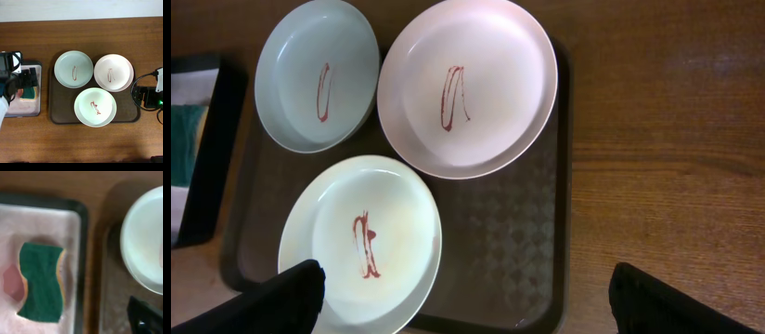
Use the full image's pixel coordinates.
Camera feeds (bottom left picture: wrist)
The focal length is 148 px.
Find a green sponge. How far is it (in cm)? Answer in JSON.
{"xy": [41, 282], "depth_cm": 22.1}
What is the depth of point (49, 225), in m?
0.258
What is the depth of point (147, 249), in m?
0.265
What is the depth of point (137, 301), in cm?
8.5
